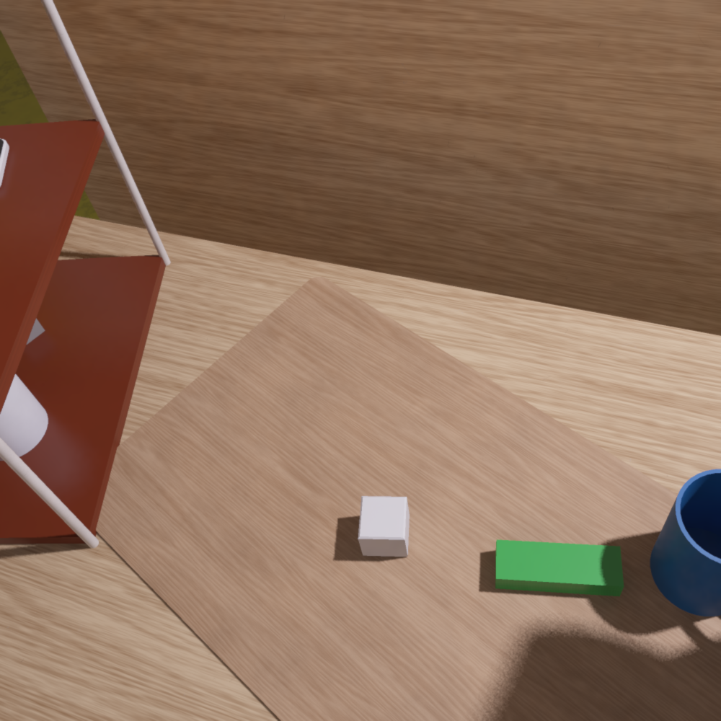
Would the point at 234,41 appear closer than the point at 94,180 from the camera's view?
Yes

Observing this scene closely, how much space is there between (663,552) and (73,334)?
2.001ft

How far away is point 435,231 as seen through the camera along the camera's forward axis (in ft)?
3.319

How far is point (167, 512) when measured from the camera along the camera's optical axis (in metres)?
0.700

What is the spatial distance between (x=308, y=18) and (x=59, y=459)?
517 millimetres

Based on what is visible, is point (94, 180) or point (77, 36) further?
point (94, 180)

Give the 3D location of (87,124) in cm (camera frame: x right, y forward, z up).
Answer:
(-25.7, 73.3, 22.2)

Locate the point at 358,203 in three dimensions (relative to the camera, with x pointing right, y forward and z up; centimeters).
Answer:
(-0.2, 102.0, 20.6)

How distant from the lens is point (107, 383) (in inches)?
30.77

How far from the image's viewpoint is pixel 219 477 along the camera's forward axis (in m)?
0.715

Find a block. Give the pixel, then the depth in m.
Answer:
(559,567), 0.607 m

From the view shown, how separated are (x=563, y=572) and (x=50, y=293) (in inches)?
24.26

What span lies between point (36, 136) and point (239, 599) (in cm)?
46.5

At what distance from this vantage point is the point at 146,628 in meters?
0.642

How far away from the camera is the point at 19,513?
2.312 feet

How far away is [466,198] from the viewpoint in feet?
3.110

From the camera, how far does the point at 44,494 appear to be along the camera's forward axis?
1.995ft

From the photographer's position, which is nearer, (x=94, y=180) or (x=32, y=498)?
(x=32, y=498)
